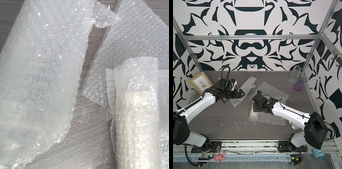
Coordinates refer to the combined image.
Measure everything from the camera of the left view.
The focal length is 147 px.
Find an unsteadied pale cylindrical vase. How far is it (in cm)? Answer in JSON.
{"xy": [139, 152], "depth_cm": 22.3}
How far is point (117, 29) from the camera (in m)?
0.289
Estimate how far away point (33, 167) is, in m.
0.208
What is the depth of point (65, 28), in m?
0.160
